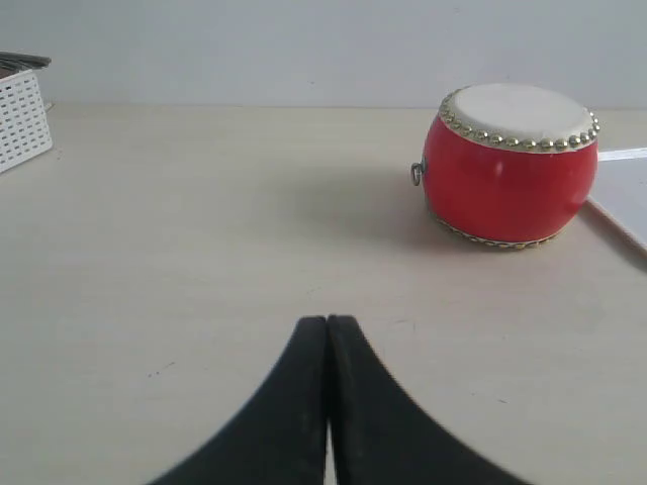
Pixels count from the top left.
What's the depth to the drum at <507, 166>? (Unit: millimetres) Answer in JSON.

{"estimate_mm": 369}

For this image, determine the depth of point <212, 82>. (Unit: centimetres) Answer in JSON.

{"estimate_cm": 65.2}

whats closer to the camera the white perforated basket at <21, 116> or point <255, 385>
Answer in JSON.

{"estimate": "point <255, 385>"}

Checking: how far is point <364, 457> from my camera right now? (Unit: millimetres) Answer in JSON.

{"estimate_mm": 64}

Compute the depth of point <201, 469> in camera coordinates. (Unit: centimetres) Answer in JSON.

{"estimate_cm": 6.2}

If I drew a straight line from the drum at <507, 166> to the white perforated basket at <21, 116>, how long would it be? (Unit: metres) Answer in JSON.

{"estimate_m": 0.474}

